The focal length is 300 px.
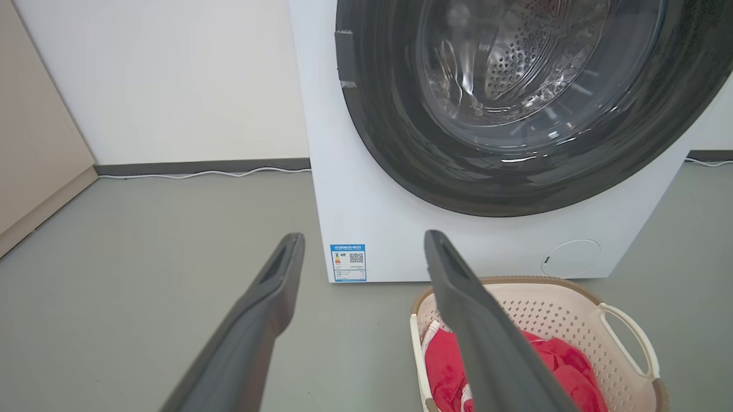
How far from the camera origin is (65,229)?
79.1 centimetres

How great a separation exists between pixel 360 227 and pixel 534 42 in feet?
1.208

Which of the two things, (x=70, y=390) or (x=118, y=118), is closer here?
(x=70, y=390)

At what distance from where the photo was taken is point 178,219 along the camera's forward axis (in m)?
0.836

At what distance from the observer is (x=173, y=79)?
2.828 ft

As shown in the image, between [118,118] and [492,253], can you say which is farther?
[118,118]

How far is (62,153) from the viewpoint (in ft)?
2.938

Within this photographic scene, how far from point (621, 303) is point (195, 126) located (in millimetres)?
1180

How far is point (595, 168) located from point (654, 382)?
28.4 centimetres

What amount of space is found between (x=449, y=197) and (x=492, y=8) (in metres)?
0.247

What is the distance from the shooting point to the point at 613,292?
62.7cm

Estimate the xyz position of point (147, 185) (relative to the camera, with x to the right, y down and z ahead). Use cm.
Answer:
(-71.1, -6.5, 99.6)

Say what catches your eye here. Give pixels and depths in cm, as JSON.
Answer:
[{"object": "basket", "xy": [567, 313], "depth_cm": 47.2}]

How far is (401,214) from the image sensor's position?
0.524 m

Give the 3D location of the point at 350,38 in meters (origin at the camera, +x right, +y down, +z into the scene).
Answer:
(-0.018, -0.190, 0.357)

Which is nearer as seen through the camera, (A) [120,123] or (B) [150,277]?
(B) [150,277]

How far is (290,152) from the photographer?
3.253 feet

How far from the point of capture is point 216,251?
0.729 metres
